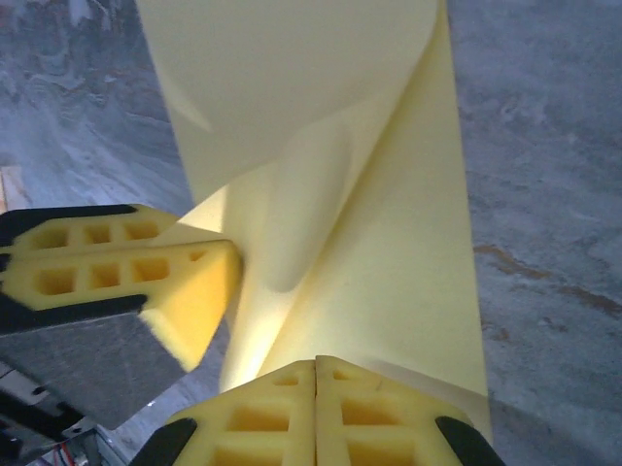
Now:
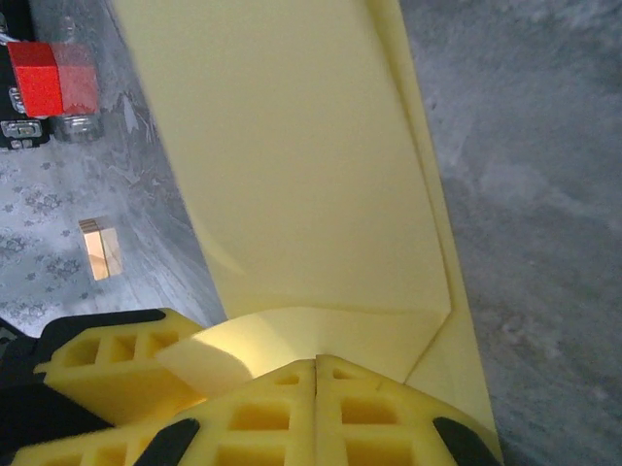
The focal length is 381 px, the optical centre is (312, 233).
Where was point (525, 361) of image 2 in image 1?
[515, 133]
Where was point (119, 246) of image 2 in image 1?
[30, 179]
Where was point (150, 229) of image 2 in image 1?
[91, 139]
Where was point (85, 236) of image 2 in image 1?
out of view
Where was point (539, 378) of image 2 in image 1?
[526, 142]
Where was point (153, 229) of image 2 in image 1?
[96, 138]
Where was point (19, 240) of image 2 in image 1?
out of view
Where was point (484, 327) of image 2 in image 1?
[483, 115]
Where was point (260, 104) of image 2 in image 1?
out of view
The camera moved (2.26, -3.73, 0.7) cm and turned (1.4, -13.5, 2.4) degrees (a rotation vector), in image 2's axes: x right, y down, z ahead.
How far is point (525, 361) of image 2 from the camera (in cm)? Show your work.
Match in image 1: (515, 133)
Lens distortion: small
Without the rotation = (515, 133) rotated by (-1.4, 13.5, -2.4) degrees = (642, 114)
Parallax in y = 114 - 361 = -247 px
Pixels from centre = 114 - 233 = -119 px
Depth = (focal length · move down - pixels from centre · move ahead) / parallax = (381 · (-3.73) - (-119) · 0.7) / (-247) = (-1421.13 - (-83.3)) / (-247) = -1337.83 / (-247) = 5.4 cm
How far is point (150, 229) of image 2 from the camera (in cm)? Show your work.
Match in image 1: (91, 139)
Lens distortion: small
Without the rotation = (91, 139) rotated by (-1.4, 13.5, -2.4) degrees = (196, 164)
Parallax in y = 164 - 229 = -65 px
Pixels from centre = 164 - 233 = -69 px
Depth = (focal length · move down - pixels from centre · move ahead) / parallax = (381 · (-3.73) - (-69) · 0.7) / (-65) = (-1421.13 - (-48.3)) / (-65) = -1372.83 / (-65) = 21.1 cm
